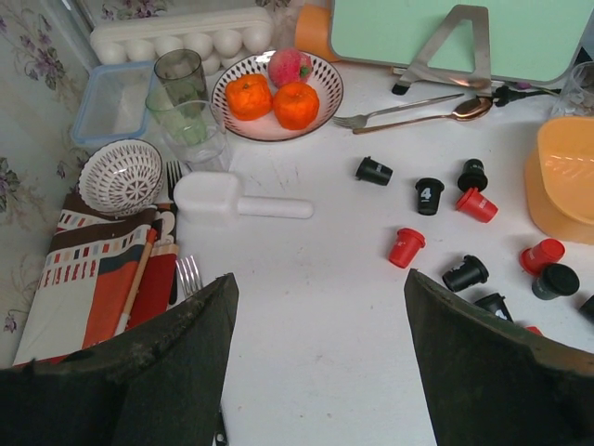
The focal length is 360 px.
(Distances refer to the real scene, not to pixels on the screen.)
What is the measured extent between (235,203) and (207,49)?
28.9 cm

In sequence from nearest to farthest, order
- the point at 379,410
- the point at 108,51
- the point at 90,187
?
the point at 379,410 → the point at 90,187 → the point at 108,51

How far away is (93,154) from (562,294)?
0.593 m

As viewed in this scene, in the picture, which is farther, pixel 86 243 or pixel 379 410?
pixel 86 243

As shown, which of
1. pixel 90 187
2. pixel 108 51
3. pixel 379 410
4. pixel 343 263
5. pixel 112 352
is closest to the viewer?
pixel 112 352

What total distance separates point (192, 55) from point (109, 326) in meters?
0.414

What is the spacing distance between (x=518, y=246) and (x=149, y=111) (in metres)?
0.519

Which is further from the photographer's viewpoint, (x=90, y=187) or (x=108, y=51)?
(x=108, y=51)

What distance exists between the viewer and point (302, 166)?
1.745 ft

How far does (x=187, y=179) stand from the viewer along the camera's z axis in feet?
1.587

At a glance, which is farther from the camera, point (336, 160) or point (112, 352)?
point (336, 160)

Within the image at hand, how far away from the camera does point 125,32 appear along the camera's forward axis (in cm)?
57.1

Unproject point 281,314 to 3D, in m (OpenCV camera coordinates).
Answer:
(-0.019, 0.106, 0.427)

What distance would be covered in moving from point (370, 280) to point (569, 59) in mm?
414

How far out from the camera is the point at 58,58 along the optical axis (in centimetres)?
56.1

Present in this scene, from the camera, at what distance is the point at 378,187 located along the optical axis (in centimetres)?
50.4

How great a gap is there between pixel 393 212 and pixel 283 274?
0.168 metres

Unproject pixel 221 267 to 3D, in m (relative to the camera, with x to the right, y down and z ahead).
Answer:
(-0.097, 0.054, 0.463)

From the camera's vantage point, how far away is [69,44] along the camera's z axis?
58.9 centimetres

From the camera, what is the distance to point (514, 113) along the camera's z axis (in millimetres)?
553

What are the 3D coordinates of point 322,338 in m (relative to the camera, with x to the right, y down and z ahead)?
(0.028, 0.129, 0.410)

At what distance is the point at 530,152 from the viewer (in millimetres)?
468

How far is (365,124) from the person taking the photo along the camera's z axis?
562mm
